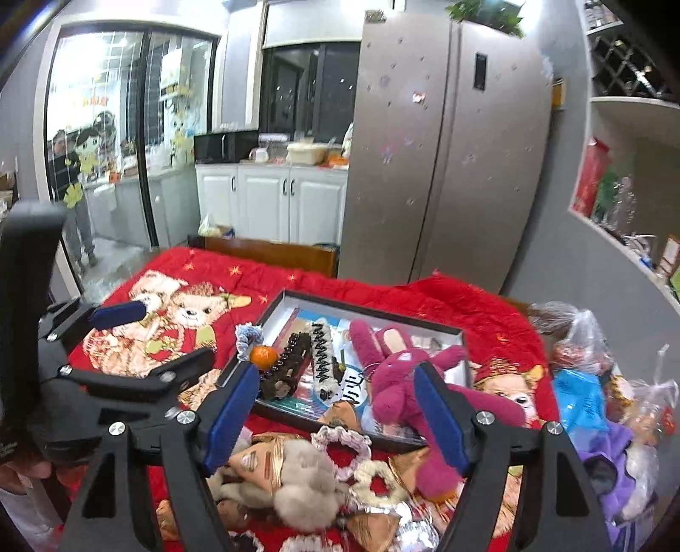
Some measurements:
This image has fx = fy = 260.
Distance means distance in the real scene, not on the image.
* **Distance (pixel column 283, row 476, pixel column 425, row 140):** 120 cm
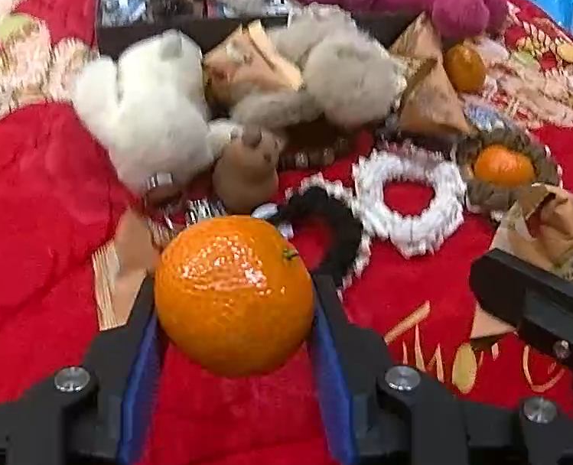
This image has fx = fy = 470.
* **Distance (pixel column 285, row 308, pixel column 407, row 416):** 4 cm
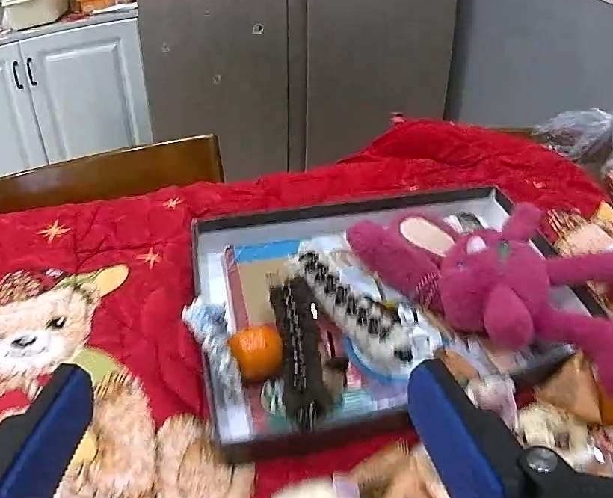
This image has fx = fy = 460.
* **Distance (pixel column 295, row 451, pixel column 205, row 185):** 33 cm
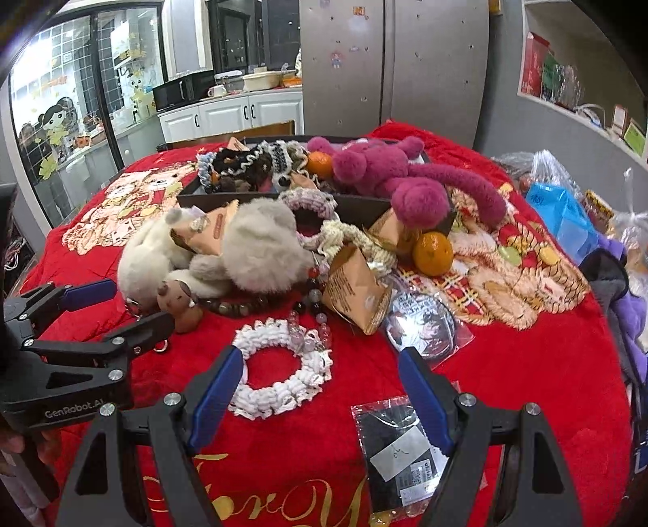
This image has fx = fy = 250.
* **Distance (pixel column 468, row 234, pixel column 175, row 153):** 64 cm
